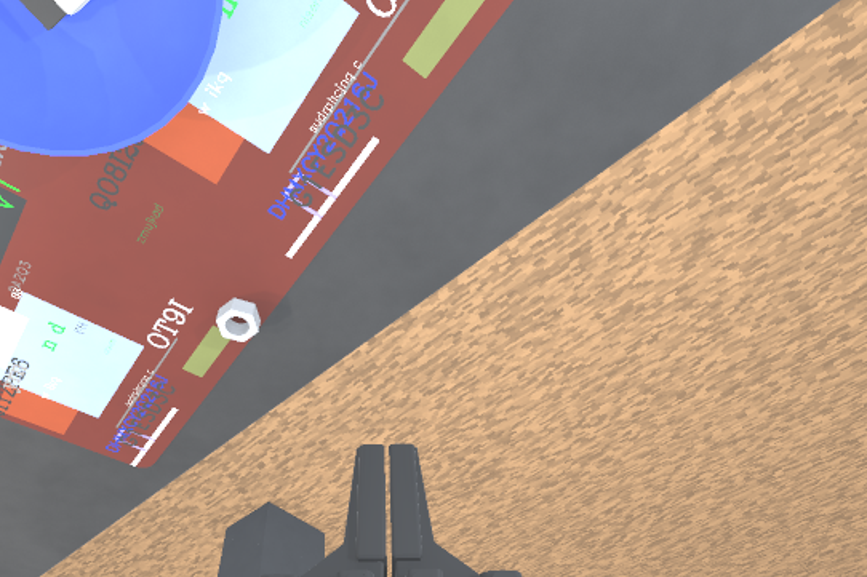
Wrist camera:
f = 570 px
How far ahead, along the approach direction, is the nut from the gripper fingers? (Unit: inches)
=> 9.3 inches.
how much further forward from the gripper tips to the bowl at (26, 69)
(Unit: inches)
=> 8.6 inches.
In this picture, the bowl at (26, 69) is left of the gripper or right?
=> Left.
You're trying to reach the nut. Move left or right?
=> Left.
Along the approach direction, how far must the gripper still advance to reach the surface at (600, 72)? (Unit: inches)
=> 9.5 inches.
So how far away from us is the surface at (437, 173) in this picture? (Unit: inches)
=> 13.7 inches.
